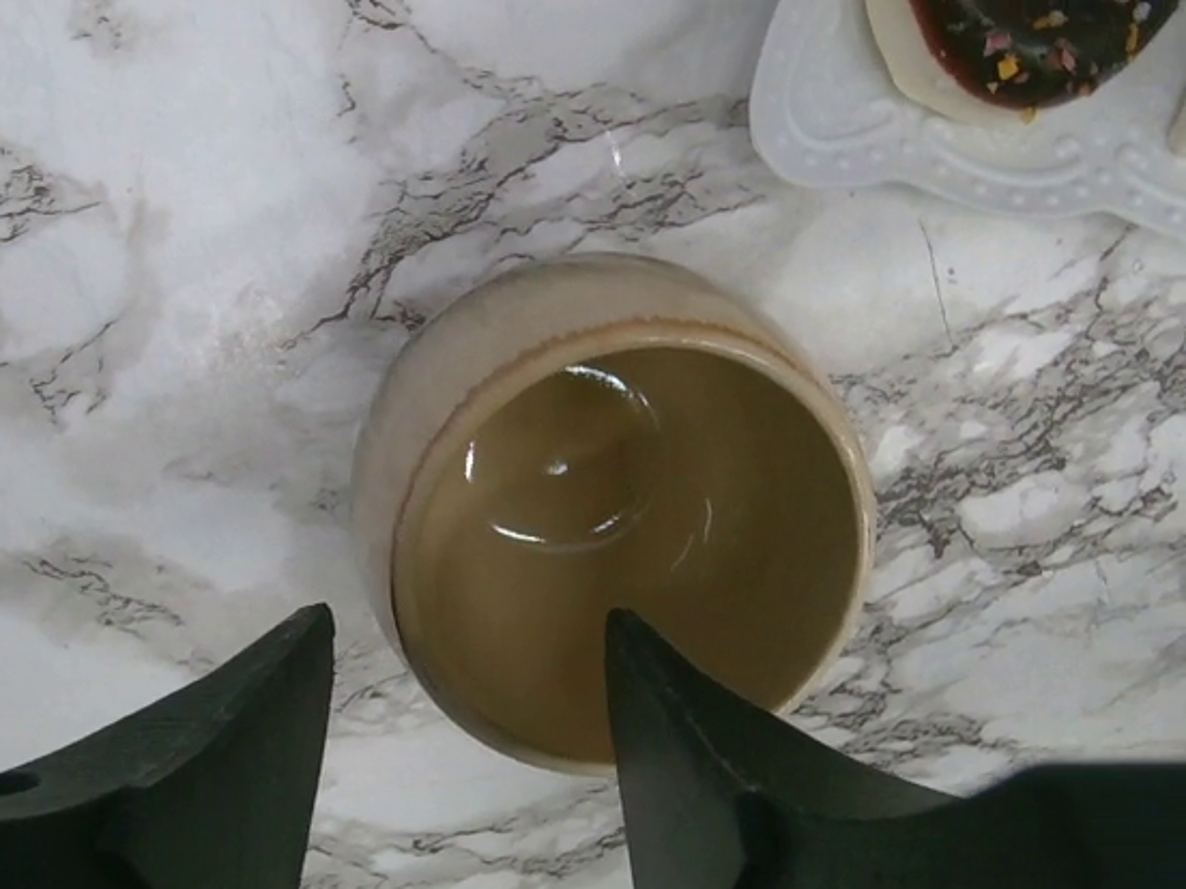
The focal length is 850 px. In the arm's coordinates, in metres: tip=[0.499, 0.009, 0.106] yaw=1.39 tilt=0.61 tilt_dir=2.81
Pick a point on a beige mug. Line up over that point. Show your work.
Beige mug: pixel (596, 439)
Going straight down, the gripper lands at: (452, 524)
Offset right in the picture ~ 0.038 m
Offset up in the picture ~ 0.018 m
Picture right, in the arm's axes = (cos(yaw), sin(yaw)) = (cos(1.39), sin(1.39)) = (0.180, 0.984)
Picture up, in the arm's axes = (-sin(yaw), cos(yaw)) = (-0.984, 0.180)
Move = offset right * picture right + offset up * picture up = 0.038 * (0.180, 0.984) + 0.018 * (-0.984, 0.180) = (-0.011, 0.041) m
Goal = tip + move = (0.499, 0.009) + (-0.011, 0.041) = (0.488, 0.050) m
Length of the move = sqrt((-0.011)**2 + 0.041**2) = 0.042 m
Lined up already (within 0.02 m)? 0.042 >= 0.02, so no
